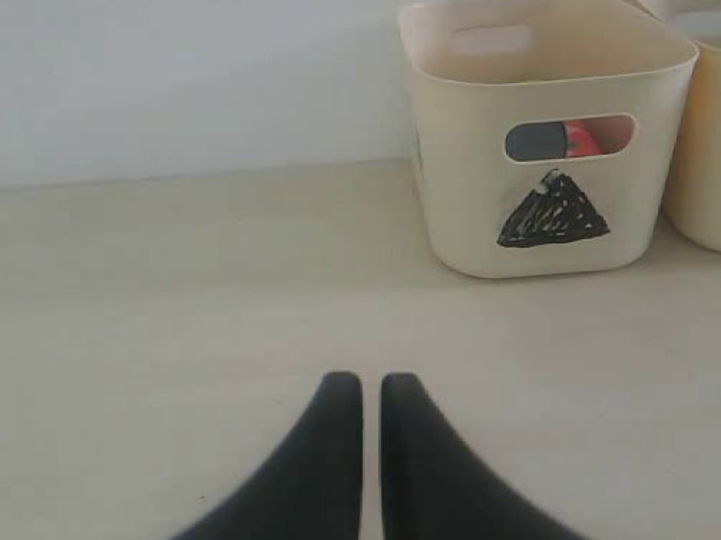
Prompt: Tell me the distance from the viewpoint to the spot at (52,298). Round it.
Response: It's 0.50 m away.

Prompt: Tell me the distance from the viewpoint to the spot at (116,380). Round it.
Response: It's 0.41 m away.

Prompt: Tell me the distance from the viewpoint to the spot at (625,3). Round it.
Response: It's 0.52 m away.

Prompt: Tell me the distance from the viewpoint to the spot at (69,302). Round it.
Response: It's 0.49 m away.

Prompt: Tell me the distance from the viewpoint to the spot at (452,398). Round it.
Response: It's 0.38 m away.

